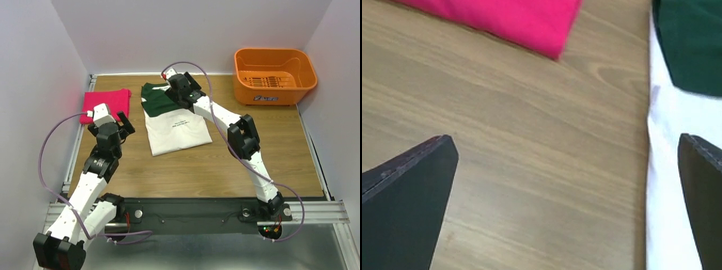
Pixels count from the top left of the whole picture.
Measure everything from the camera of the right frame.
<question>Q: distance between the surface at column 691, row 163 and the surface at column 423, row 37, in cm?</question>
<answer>30.5 cm</answer>
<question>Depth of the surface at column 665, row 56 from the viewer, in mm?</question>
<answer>I'd say 398 mm.</answer>
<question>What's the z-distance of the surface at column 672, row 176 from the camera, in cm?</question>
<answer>Depth: 35.9 cm.</answer>
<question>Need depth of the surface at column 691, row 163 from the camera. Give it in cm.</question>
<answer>13.3 cm from the camera.</answer>
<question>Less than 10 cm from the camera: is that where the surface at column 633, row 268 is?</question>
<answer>no</answer>
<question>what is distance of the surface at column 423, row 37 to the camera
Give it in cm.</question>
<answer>37.8 cm.</answer>
